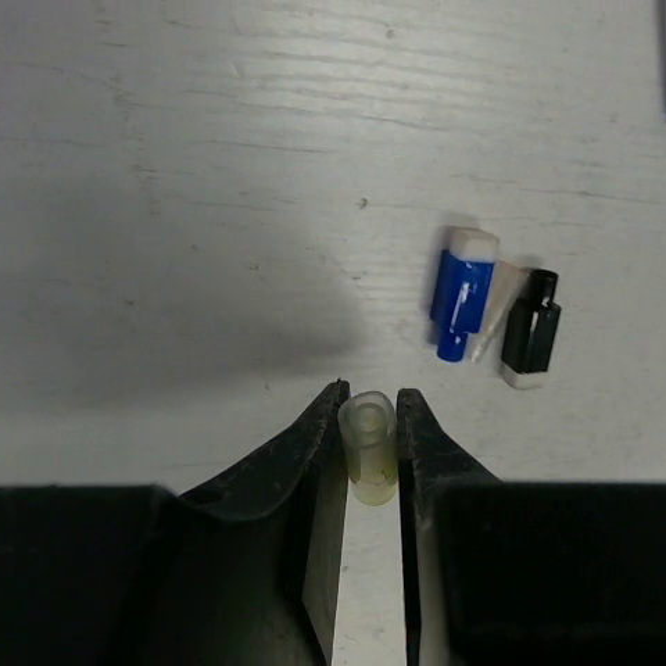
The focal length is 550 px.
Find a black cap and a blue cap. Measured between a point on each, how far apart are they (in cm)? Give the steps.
Black cap: at (532, 325), depth ≈ 17.4 cm
Blue cap: at (459, 293), depth ≈ 16.0 cm
Offset across the image ≈ 2.6 cm
Depth offset = 17.4 - 16.0 = 1.4 cm
Straight-line distance = √(offset across the image² + depth offset²) = √(2.6² + 1.4²) = 3.0 cm
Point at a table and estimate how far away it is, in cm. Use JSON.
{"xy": [171, 167], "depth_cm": 13.2}
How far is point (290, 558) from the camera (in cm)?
6.5
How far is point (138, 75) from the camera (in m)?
0.122
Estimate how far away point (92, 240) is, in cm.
13.3
